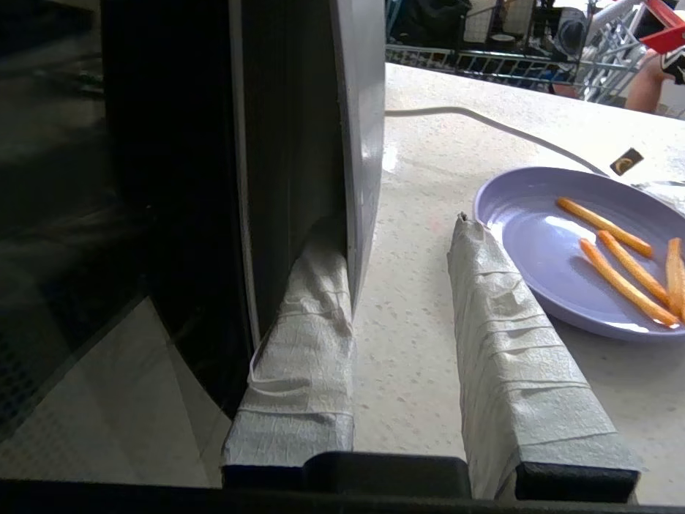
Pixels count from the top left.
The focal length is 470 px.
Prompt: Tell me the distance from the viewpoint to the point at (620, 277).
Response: The camera is 35.4 cm from the point at (620, 277).

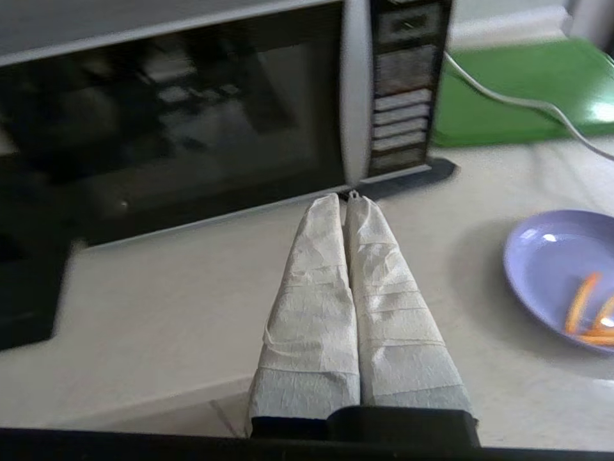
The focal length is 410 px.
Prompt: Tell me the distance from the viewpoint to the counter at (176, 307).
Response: The camera is 50.3 cm from the counter at (176, 307).

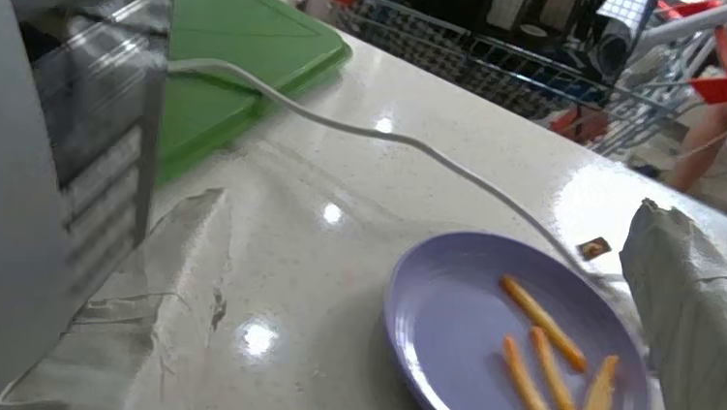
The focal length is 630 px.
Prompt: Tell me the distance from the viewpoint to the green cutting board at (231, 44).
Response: The camera is 57.6 cm from the green cutting board at (231, 44).

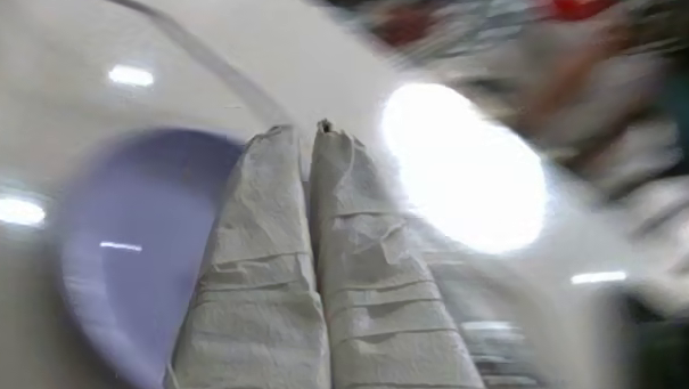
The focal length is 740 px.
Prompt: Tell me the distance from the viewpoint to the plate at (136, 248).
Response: The camera is 42.4 cm from the plate at (136, 248).

